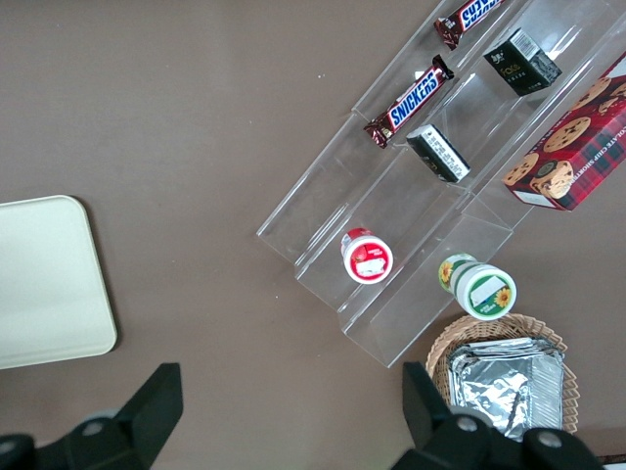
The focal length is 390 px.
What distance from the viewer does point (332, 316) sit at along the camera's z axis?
63.7 centimetres

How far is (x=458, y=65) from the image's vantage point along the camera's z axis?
54.0cm

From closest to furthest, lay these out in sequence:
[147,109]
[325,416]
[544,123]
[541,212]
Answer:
[544,123]
[147,109]
[541,212]
[325,416]

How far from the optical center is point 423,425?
11.3 centimetres

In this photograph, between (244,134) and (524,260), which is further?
(524,260)

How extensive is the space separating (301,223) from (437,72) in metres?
0.282

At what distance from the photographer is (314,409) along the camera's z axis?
2.188ft

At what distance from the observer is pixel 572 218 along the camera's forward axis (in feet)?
2.028

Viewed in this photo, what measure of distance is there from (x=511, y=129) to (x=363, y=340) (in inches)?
15.08

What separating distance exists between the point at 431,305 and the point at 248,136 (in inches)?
14.06

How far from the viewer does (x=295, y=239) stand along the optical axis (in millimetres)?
612

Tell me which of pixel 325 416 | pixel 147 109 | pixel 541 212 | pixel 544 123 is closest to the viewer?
pixel 544 123

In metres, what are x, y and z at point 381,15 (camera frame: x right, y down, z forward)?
(0.090, -0.310, 0.557)

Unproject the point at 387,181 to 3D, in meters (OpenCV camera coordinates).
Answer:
(0.105, -0.077, 0.594)

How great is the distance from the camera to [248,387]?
655 mm

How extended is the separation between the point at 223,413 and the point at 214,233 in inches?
12.22

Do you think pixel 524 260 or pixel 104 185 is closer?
pixel 104 185

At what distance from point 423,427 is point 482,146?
21.61 inches

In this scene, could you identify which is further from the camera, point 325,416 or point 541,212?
point 325,416

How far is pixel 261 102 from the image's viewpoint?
0.572m

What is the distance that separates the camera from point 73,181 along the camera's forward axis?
58.4 centimetres

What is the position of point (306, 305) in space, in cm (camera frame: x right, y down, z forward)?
(-2.0, 11.9, 63.2)

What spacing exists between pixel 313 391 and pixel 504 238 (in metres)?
0.396
